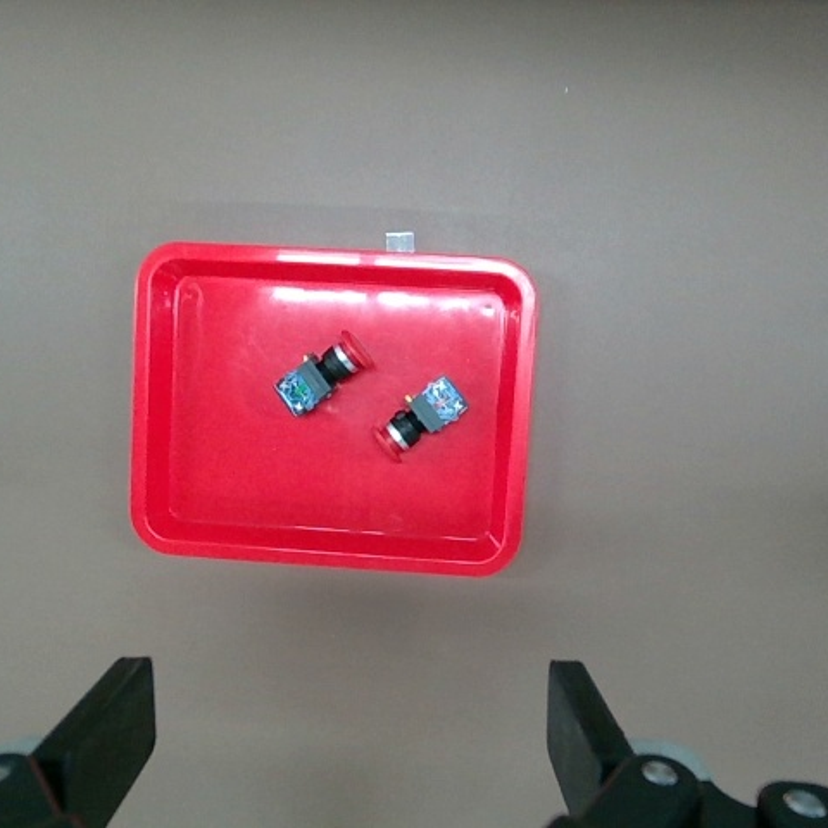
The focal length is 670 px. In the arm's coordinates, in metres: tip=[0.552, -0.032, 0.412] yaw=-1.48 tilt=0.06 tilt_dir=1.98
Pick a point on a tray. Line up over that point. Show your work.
Tray: pixel (238, 478)
Going straight down, the gripper lands at: (412, 445)
Error right in the image ≈ -0.156 m
Error up in the image ≈ -0.032 m
Image right, in the arm's axes = (cos(yaw), sin(yaw)) = (cos(-1.48), sin(-1.48)) = (0.091, -0.996)
Image up, in the arm's axes = (-sin(yaw), cos(yaw)) = (0.996, 0.091)
Move = error right × image right + error up × image up = -0.156 × (0.091, -0.996) + (-0.032) × (0.996, 0.091) = (-0.046, 0.152) m
New position = tip + move = (0.552, -0.032) + (-0.046, 0.152) = (0.506, 0.120) m
Length of the move = √((-0.046)² + 0.152²) = 0.159 m
Already lined up (within 0.02 m)? 0.159 ≥ 0.02, so no
